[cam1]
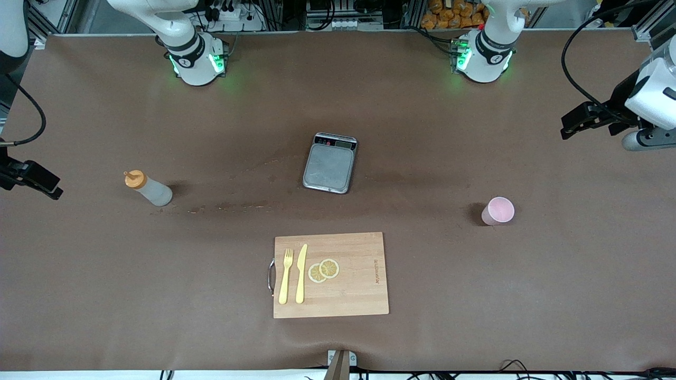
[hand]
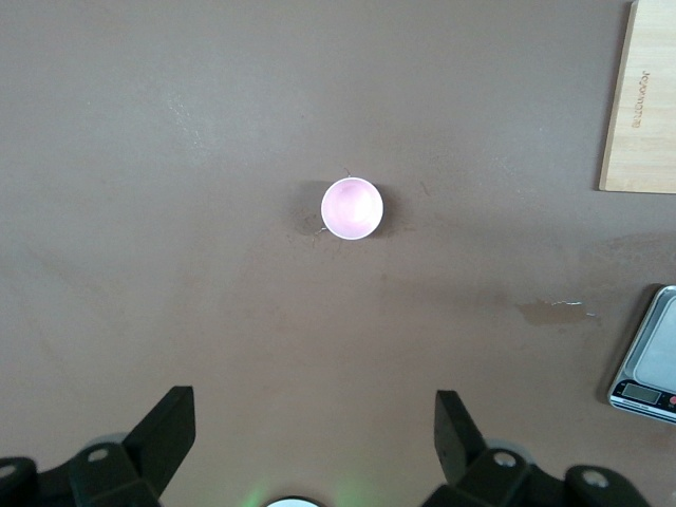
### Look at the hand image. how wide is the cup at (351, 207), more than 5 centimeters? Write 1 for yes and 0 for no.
1

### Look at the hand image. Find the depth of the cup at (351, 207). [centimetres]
Roughly 55.7 centimeters from the viewpoint.

